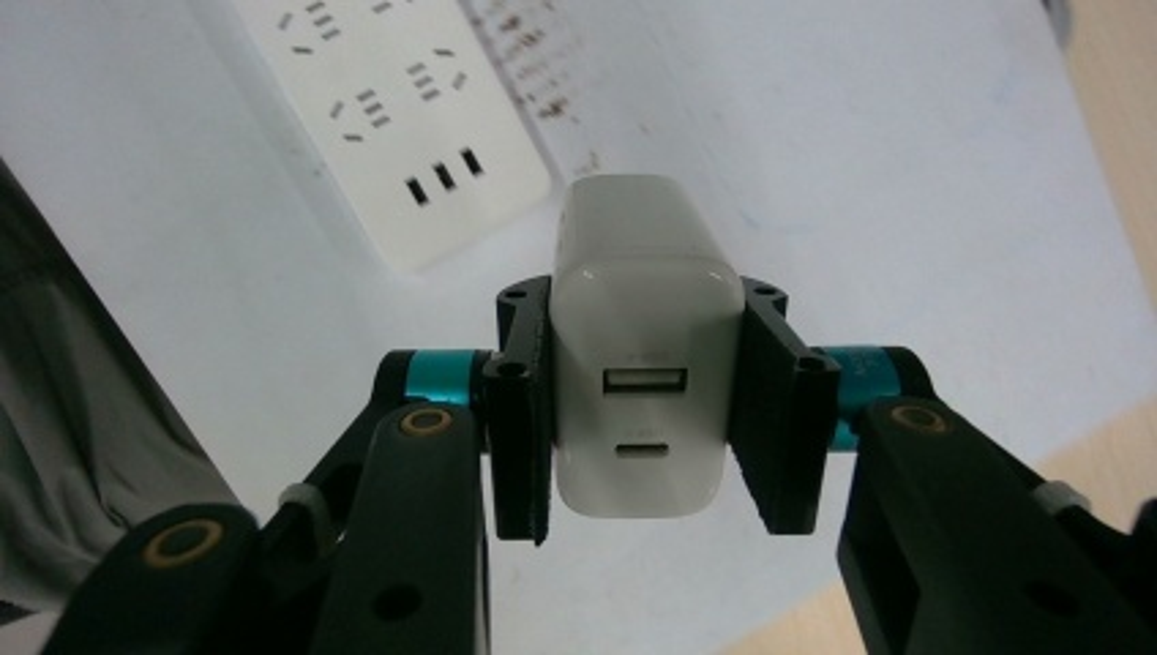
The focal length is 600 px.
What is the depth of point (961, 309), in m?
0.34
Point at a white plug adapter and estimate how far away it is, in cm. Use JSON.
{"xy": [648, 287], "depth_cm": 9.4}
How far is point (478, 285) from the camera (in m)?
0.30
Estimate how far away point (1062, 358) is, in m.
0.35
